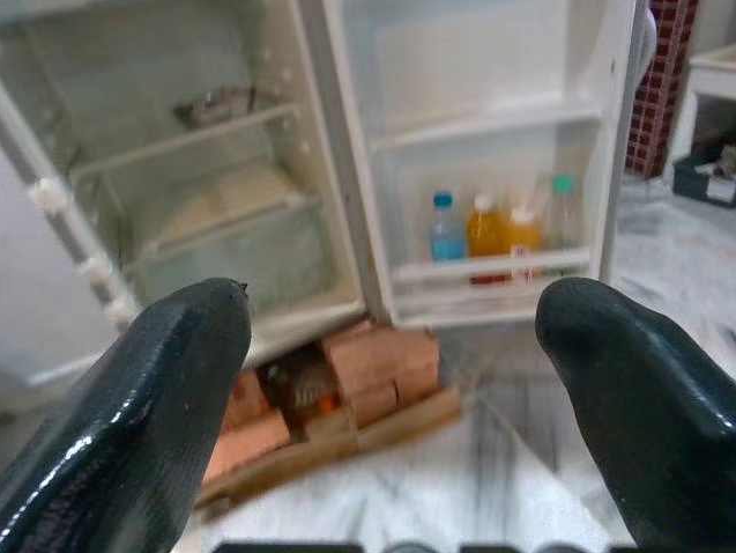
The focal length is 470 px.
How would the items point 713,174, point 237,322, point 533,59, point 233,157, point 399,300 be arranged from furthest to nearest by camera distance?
point 713,174 > point 233,157 > point 399,300 > point 533,59 > point 237,322

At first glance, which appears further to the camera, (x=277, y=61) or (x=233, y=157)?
(x=233, y=157)

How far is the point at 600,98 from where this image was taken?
0.625 meters

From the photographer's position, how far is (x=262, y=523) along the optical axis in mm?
857

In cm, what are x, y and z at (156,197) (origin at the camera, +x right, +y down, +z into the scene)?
(-42.7, -16.0, 95.2)

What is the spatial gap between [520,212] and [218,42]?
2.168 feet

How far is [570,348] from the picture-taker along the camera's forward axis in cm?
9.0

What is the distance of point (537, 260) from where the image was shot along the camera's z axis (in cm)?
73.2

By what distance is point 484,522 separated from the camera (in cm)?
80.2

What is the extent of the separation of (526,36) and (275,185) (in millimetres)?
498

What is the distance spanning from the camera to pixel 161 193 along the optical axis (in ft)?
3.161

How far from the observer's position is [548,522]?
788mm

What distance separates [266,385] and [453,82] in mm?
704

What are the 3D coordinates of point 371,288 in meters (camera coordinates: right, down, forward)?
(0.006, 0.023, 0.891)

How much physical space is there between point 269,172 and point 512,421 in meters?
0.700

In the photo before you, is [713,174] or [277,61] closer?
[277,61]

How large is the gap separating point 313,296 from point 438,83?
1.621 feet

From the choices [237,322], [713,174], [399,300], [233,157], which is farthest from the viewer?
[713,174]

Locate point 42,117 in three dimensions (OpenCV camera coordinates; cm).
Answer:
(-47.7, -23.3, 69.1)

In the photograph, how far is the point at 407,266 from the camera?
76.6cm

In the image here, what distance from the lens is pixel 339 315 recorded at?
3.084 ft

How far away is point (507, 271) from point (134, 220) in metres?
0.682

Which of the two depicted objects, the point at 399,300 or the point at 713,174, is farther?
the point at 713,174
